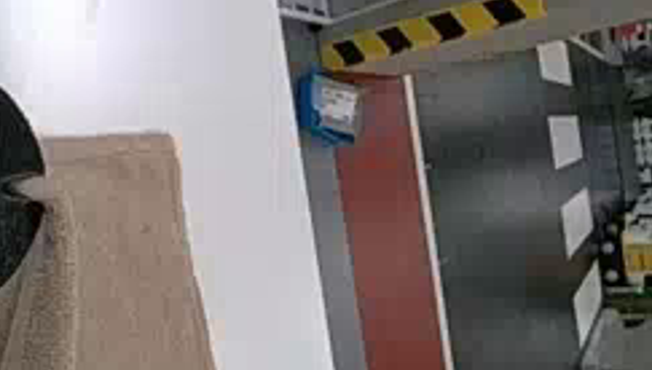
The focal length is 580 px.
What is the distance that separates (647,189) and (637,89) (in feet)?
7.315

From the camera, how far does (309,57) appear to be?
2235 mm

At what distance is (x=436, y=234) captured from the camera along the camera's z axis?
3216 mm

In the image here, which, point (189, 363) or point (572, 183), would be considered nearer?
point (189, 363)

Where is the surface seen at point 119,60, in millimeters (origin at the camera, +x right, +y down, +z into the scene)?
(-153, -93, 414)

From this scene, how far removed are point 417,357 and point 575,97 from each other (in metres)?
6.232

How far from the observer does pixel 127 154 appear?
1.310ft

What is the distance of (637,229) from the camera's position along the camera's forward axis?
8228mm

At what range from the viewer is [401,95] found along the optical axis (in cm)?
301.7

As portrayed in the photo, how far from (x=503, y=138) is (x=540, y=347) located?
5.660 ft

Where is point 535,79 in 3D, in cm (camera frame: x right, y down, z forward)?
(199.8, -103.2, 602.4)

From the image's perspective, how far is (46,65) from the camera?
1.190ft

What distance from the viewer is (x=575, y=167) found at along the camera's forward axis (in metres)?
7.412

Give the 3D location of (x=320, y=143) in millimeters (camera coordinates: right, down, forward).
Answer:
(-30, -159, 2256)

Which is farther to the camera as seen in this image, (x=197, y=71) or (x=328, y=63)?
(x=328, y=63)

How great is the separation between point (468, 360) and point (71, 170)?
3.370 meters

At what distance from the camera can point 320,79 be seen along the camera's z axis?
214.1 cm

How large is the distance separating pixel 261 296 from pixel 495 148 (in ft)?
13.598

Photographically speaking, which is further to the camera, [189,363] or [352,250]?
[352,250]

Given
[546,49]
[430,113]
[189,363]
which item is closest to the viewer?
[189,363]

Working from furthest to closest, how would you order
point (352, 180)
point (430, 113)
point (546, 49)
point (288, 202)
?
point (546, 49), point (430, 113), point (352, 180), point (288, 202)

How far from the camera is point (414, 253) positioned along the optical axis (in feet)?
9.666

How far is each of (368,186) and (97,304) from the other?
7.359 ft
